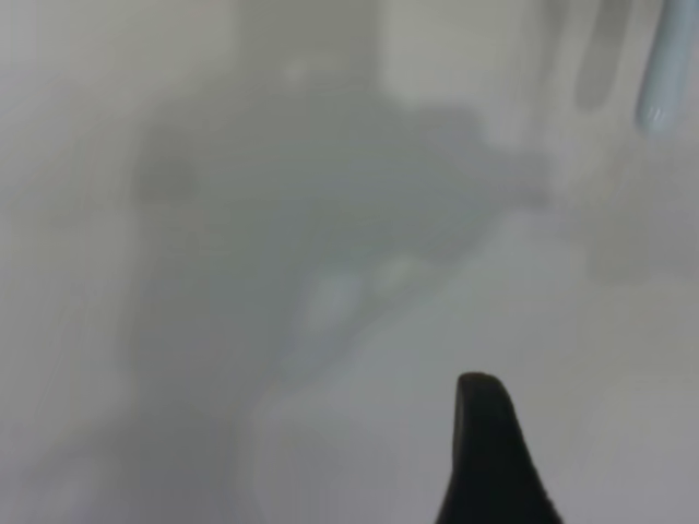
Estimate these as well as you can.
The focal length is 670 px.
**Does the gap between the lens and the surface at 202,443 exceed 60 cm? Write 1 for yes and 0 for no.**
0

**Tell me the distance from the viewpoint to the surface at 261,180.**
27.0 cm

**So is the surface at 218,117 further from the camera than 60 cm, would you say? Write 1 for yes and 0 for no.**
0

